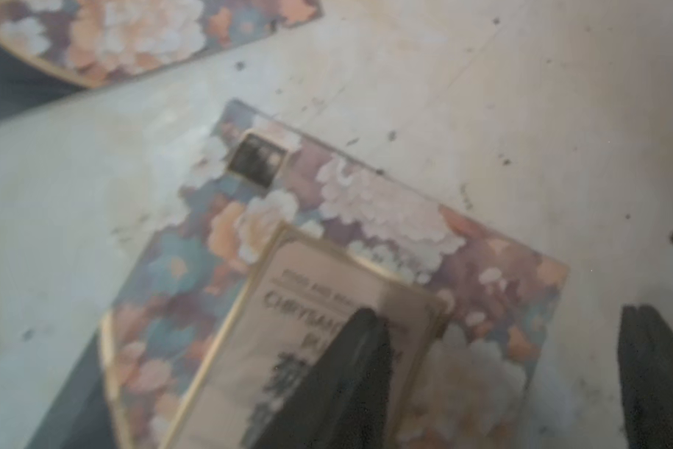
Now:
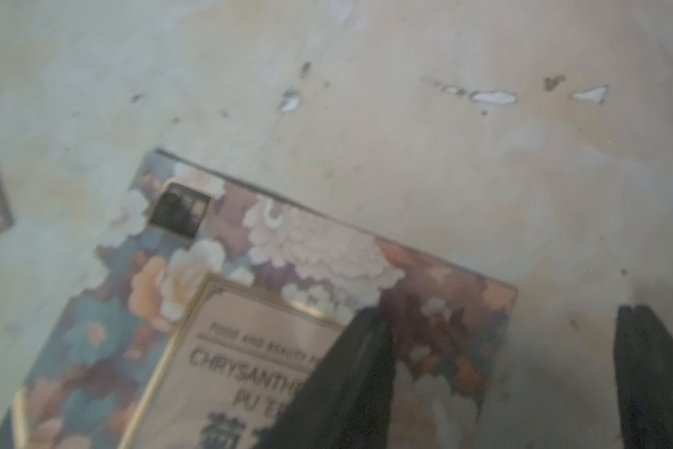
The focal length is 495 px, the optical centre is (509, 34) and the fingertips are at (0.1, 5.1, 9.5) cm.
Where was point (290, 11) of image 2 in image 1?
out of view
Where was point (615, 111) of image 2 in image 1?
out of view
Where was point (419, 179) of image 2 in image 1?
[663, 49]
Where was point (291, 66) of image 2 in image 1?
out of view
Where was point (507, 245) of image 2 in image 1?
out of view
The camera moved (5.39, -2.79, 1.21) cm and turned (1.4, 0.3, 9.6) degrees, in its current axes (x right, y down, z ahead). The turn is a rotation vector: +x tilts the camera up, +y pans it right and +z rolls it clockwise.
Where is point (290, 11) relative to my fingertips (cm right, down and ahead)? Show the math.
In image 1: out of view, so can't triangulate
Estimated depth ≈ 10.7 cm
Right of the camera = (x - centre x) × depth / focal length = (290 - 509) × 10.7 / 495 = -4.7 cm
Down from the camera = (y - centre y) × depth / focal length = (11 - 34) × 10.7 / 495 = -0.5 cm
From the fingertips = (right, down, depth) - fingertips = (-4.7, -0.5, 10.7) - (0.1, 5.1, 9.5) = (-4.8, -5.6, 1.2) cm
If I closed now, would that point be between the fingertips? no
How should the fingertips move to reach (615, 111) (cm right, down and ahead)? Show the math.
In image 1: out of view, so can't triangulate
Estimated depth ≈ 10.9 cm
Right of the camera = (x - centre x) × depth / focal length = (615 - 509) × 10.9 / 495 = 2.3 cm
Down from the camera = (y - centre y) × depth / focal length = (111 - 34) × 10.9 / 495 = 1.7 cm
From the fingertips = (right, down, depth) - fingertips = (2.3, 1.7, 10.9) - (0.1, 5.1, 9.5) = (2.2, -3.4, 1.4) cm
If I closed now, would that point be between the fingertips? no
